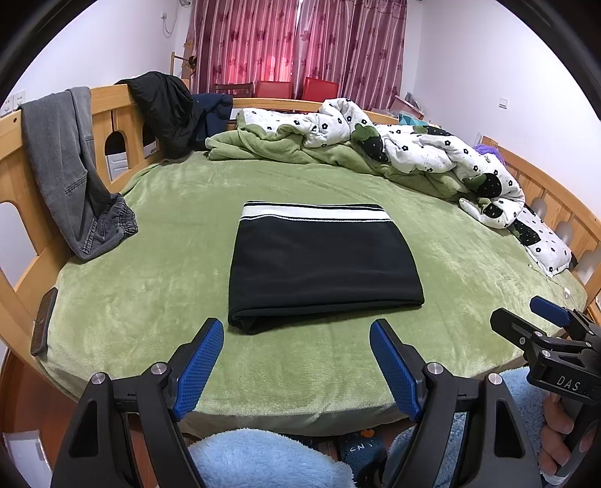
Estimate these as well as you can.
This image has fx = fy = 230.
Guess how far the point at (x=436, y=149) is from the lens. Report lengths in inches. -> 29.4in
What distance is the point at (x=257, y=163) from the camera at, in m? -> 0.850m
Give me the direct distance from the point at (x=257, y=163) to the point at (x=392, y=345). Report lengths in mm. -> 888mm
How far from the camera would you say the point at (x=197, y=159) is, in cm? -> 86.3cm
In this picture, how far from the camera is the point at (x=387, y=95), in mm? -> 2024mm
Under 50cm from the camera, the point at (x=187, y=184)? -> no
